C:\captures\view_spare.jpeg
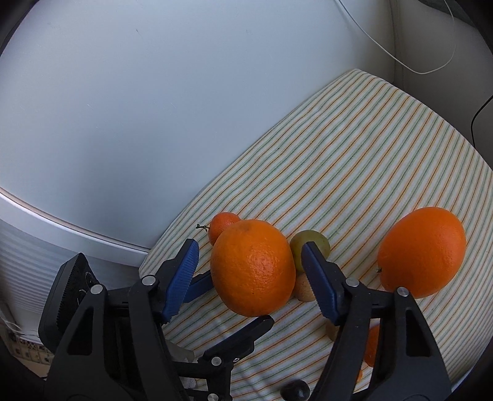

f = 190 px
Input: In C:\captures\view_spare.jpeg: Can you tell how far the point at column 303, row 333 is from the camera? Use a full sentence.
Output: The camera is separated from the point at column 303, row 333 by 0.130 m.
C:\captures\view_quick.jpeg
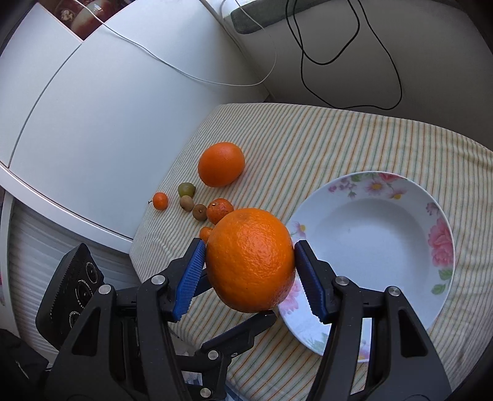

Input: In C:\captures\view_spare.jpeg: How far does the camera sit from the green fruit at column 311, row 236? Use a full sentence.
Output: The distance from the camera to the green fruit at column 311, row 236 is 0.138 m.
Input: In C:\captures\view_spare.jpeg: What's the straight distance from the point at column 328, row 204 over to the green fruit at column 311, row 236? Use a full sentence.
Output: The segment joining the point at column 328, row 204 and the green fruit at column 311, row 236 has a length of 0.050 m.
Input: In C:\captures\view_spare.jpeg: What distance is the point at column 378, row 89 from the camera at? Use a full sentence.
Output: The estimated depth of the point at column 378, row 89 from the camera is 0.190 m.
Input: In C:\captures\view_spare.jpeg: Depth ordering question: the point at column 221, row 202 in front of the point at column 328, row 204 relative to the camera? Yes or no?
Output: No.
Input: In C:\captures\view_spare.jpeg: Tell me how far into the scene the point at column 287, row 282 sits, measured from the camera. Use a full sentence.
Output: From the look of it, the point at column 287, row 282 is 0.106 m from the camera.
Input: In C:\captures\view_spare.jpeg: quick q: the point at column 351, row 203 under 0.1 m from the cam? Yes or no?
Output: No.
